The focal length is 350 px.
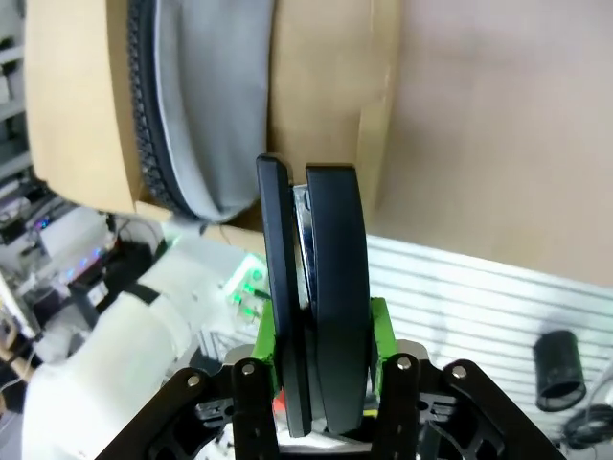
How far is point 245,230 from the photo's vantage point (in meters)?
0.24

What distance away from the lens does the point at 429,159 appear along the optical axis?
0.800ft

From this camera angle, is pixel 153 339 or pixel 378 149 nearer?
pixel 378 149

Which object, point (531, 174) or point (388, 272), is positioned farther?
point (388, 272)

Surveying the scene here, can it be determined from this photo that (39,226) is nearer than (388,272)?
No

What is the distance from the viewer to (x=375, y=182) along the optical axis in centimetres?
19.3

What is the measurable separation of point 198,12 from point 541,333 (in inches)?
22.38

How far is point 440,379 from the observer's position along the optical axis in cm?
10.1

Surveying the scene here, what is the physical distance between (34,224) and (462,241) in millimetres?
2131

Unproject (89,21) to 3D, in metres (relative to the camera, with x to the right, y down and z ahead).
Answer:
(-0.158, -0.157, 0.182)

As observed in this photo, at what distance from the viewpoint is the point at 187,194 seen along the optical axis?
19.7 cm

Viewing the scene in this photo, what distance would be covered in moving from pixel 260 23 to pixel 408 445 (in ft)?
0.80

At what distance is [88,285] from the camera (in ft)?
5.25

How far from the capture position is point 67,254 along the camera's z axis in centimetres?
181.1

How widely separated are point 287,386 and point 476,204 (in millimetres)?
202

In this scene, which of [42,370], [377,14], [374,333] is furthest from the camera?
[42,370]

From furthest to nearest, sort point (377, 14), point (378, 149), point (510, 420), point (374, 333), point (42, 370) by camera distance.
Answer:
point (42, 370) > point (378, 149) > point (377, 14) > point (374, 333) > point (510, 420)

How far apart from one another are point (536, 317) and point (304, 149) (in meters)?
0.42

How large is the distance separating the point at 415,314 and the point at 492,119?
0.36 metres

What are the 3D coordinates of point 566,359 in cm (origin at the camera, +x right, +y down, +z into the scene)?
(37.2, 17.4, 37.8)

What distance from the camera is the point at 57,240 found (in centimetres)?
173.4

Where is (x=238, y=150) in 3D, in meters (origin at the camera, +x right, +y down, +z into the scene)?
(-0.046, -0.058, 0.226)

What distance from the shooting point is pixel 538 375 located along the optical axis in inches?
16.10
